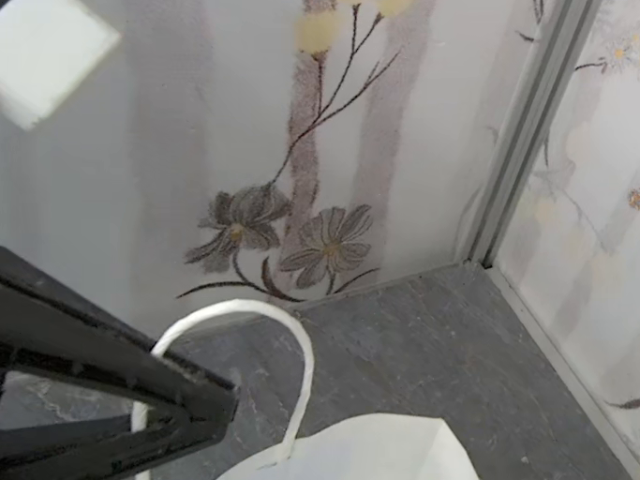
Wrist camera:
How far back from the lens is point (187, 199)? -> Point (187, 199) sits about 608 millimeters away.
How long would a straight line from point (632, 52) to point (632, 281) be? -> 221 millimeters
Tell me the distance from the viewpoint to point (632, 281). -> It's roughly 603 millimeters from the lens.
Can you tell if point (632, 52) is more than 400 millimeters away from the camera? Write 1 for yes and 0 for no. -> 1
